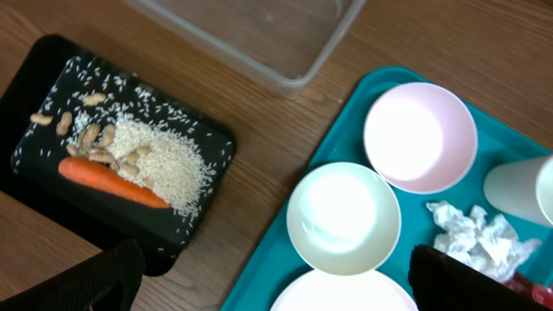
The breadth of the bowl at 342,214 is about five inches.
The distance from the camera to the carrot is thirteen inches.
Of the cup at 519,180 and the black tray at 106,218, the one sitting further away is the black tray.
